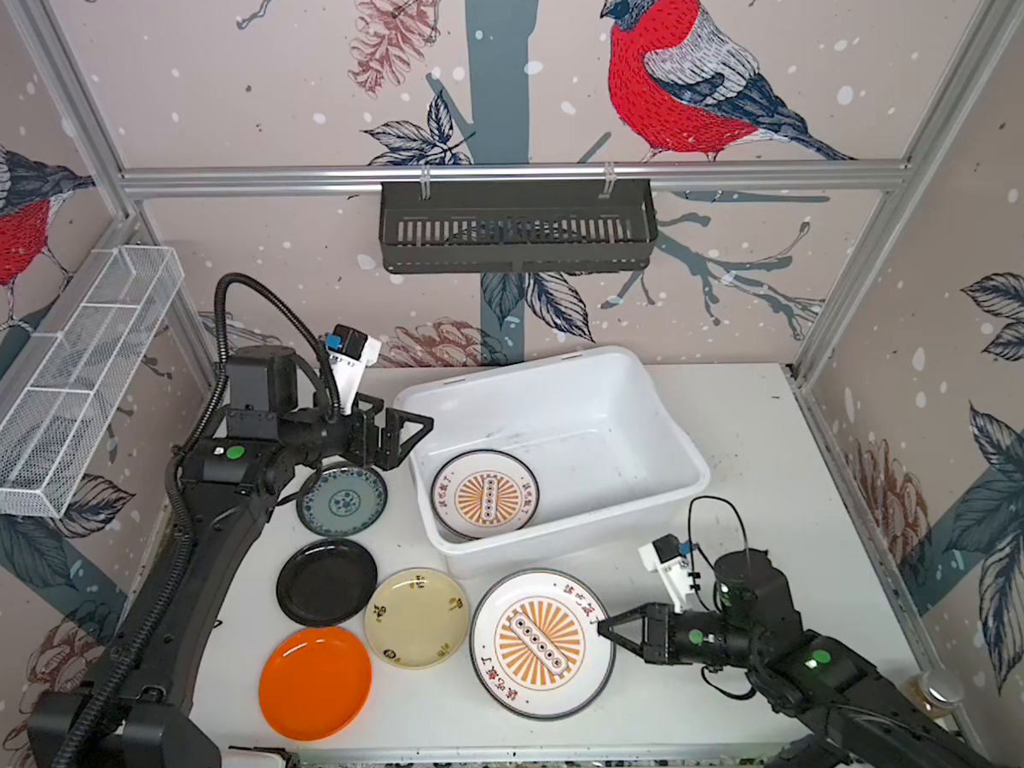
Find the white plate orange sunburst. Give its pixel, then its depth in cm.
(471, 523), 100.3 cm
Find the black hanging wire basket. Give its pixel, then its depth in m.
(606, 226), 0.954 m
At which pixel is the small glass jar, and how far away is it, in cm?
(940, 688), 73.6 cm
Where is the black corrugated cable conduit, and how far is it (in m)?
(135, 665), 0.421 m
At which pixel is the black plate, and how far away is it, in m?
(319, 583), 0.928 m
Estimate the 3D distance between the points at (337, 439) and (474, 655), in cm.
31.6
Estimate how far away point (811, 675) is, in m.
0.583
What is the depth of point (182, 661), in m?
0.501
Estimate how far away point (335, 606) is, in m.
0.901
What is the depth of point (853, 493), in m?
1.110
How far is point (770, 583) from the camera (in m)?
0.612
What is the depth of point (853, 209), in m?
1.013
